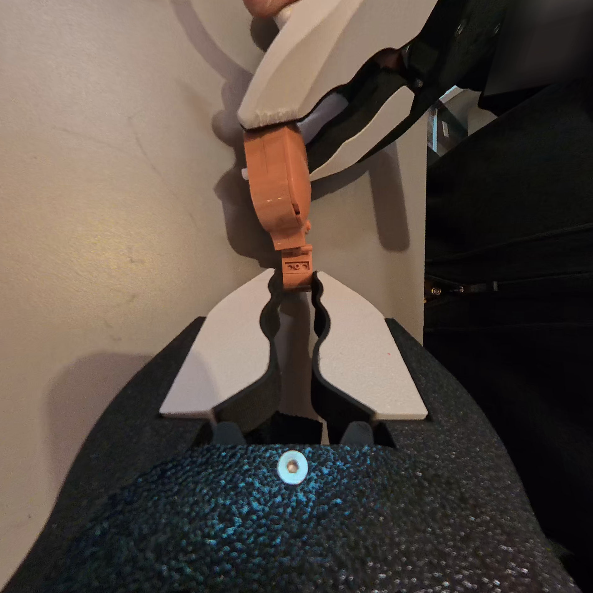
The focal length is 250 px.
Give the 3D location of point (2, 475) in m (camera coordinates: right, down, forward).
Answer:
(-0.100, 0.061, 0.086)

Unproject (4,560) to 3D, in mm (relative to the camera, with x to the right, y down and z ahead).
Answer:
(-98, 89, 85)

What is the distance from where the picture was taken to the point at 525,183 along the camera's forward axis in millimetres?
218

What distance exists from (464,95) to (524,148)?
7.492ft

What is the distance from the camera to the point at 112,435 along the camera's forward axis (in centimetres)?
5.7

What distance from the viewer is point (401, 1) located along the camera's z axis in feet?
0.28

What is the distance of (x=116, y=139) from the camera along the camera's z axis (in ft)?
0.36

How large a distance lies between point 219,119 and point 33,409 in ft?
0.50

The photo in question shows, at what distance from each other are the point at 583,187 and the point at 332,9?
0.762ft

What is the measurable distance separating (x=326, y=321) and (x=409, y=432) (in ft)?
0.14

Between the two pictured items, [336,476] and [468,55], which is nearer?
[336,476]

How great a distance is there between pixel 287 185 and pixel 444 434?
94mm

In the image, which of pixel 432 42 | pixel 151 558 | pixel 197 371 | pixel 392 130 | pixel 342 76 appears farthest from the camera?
pixel 392 130

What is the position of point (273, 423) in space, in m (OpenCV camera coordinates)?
(-0.013, 0.072, 0.142)

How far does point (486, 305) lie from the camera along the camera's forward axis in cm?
22.2

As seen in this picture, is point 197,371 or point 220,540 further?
point 197,371

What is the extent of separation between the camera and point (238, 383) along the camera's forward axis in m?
0.07

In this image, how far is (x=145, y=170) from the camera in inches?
4.55

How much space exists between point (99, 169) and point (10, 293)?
0.192ft

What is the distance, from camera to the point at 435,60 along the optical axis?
0.12 meters

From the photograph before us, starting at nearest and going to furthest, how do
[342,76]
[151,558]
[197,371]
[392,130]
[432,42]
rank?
1. [151,558]
2. [197,371]
3. [342,76]
4. [432,42]
5. [392,130]

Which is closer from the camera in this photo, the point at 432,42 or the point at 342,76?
the point at 342,76

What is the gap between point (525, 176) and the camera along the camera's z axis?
0.717 feet
